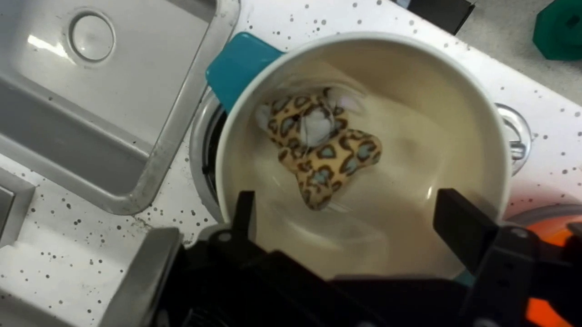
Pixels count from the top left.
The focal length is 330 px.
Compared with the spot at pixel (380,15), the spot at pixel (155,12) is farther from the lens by eight centimetres.
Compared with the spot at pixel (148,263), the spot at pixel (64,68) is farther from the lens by twenty-one centimetres.
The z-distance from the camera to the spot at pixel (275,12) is twenty-one centimetres.
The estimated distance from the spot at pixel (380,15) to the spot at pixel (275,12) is seven centimetres.
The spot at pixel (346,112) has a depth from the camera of eighteen centimetres.
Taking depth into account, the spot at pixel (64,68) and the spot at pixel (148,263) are twenty-nine centimetres apart.
